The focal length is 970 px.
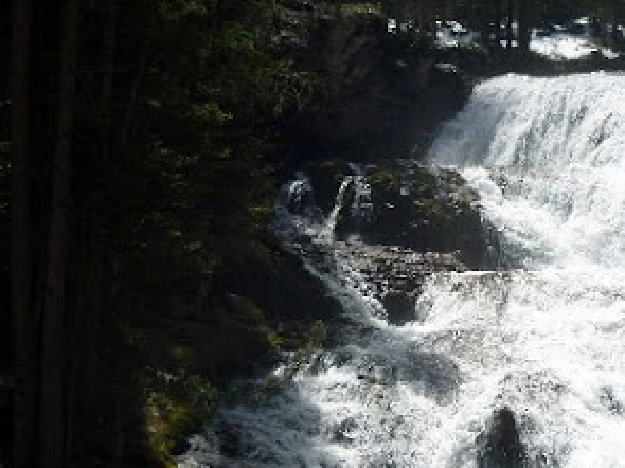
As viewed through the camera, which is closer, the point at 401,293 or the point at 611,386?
the point at 611,386

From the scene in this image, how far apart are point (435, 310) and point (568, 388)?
673 centimetres

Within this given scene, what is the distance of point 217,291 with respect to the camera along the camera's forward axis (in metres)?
25.9

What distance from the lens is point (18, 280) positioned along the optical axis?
13.7 meters

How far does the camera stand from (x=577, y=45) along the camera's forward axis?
56.1 m

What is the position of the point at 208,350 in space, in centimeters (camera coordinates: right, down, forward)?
(-241, 276, 2326)

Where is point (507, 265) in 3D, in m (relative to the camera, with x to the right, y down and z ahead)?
(6.14, 1.00, 30.08)

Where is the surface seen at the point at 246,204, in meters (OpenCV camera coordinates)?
(-1.25, -0.57, 19.24)

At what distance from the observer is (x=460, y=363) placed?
2307cm

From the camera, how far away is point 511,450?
62.5 feet

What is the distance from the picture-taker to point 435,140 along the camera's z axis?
4080 cm

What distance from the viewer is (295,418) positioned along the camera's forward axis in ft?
70.7

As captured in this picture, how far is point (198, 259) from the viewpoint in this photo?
51.8 feet

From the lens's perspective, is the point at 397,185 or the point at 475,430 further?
the point at 397,185

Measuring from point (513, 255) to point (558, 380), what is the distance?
954 centimetres

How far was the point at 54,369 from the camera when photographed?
1332 centimetres

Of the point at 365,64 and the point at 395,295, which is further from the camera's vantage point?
the point at 365,64

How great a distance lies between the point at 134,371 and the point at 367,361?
875cm

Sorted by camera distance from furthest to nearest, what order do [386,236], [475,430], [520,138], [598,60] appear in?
[598,60] → [520,138] → [386,236] → [475,430]

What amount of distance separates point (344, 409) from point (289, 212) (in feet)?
41.4

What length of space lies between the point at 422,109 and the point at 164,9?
3011 centimetres

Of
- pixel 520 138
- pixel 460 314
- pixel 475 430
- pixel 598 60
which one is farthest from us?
pixel 598 60

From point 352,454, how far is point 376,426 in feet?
3.25
